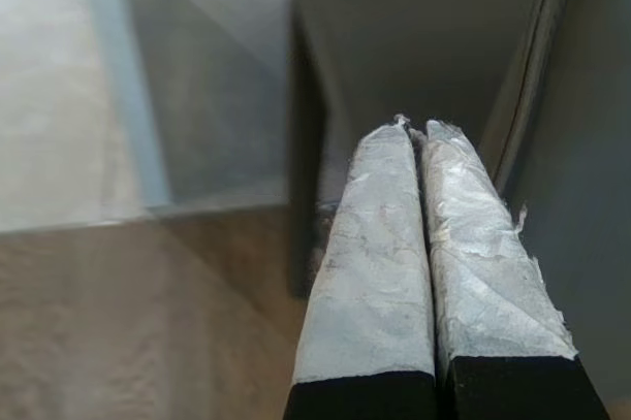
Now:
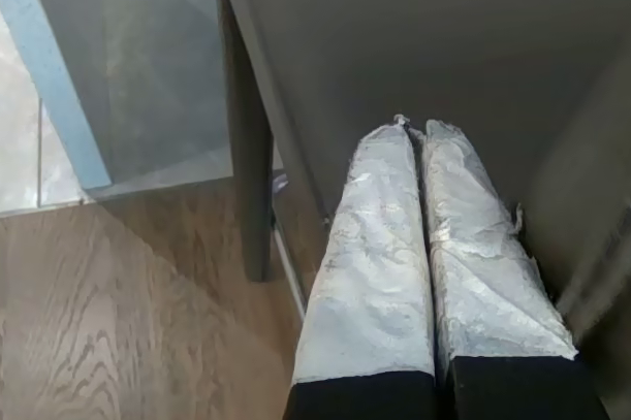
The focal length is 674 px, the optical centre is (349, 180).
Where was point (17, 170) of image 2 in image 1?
[88, 188]
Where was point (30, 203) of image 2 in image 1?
[97, 217]
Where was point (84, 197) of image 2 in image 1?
[146, 214]
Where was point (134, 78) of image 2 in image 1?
[196, 114]
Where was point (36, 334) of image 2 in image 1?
[98, 332]
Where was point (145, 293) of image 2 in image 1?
[196, 302]
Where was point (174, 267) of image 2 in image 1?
[222, 281]
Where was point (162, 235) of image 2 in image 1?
[214, 252]
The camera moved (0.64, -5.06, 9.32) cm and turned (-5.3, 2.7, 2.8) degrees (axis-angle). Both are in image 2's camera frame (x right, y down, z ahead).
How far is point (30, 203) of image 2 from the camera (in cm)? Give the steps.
Match in image 1: (97, 217)
Lens distortion: small
With the camera's turn undone = (97, 217) rotated by (5.3, -2.7, -2.8) degrees = (61, 168)
Shift in y = 168 - 203 = -35 px
Pixels from centre = 168 - 180 = -12 px
Depth = (focal length · move down - pixels from centre · move ahead) / shift = (674 · (-5.06) - (-12) · 9.32) / (-35) = (-3410.44 - (-111.84)) / (-35) = -3298.6 / (-35) = 94.2 cm
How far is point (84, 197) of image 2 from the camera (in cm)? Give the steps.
Match in image 1: (146, 214)
Lens distortion: small
With the camera's turn undone = (146, 214) rotated by (5.3, -2.7, -2.8) degrees = (111, 162)
Shift in y = 162 - 197 = -35 px
Pixels from centre = 162 - 180 = -18 px
Depth = (focal length · move down - pixels from centre · move ahead) / shift = (674 · (-5.06) - (-18) · 9.32) / (-35) = (-3410.44 - (-167.76)) / (-35) = -3242.68 / (-35) = 92.6 cm
